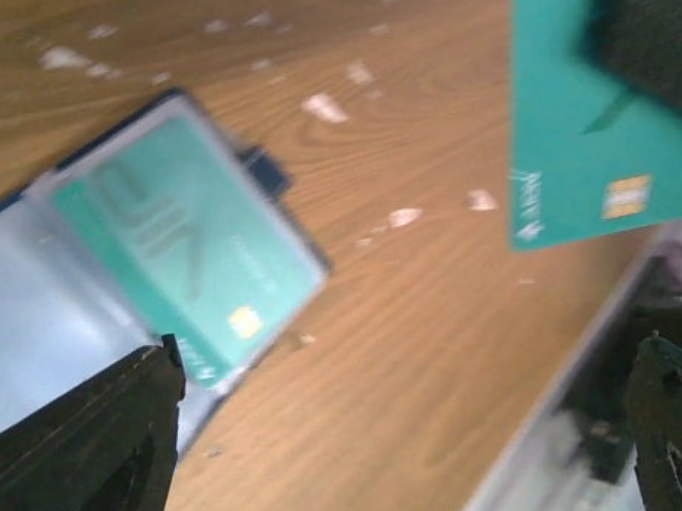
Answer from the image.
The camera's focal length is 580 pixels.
- how much further does the gripper need to advance to be level with the teal credit card at pixel x=203, y=254
(in inches) Leave out the unit.
= 4.1
- What direction, left or right, puts the gripper in line with the teal credit card at pixel x=203, y=254?
= left
